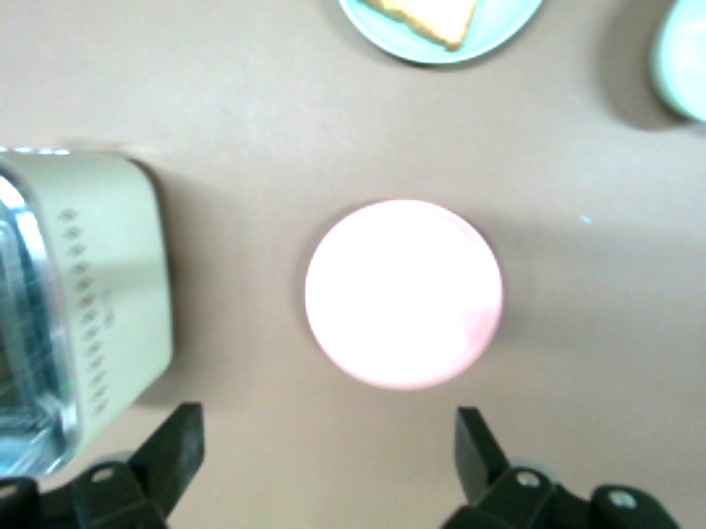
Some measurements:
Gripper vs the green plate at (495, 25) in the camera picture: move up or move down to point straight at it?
up
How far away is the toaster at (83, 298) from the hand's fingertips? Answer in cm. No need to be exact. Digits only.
26
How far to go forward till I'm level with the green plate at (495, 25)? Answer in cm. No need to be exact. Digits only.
25
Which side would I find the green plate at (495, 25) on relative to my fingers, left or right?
right
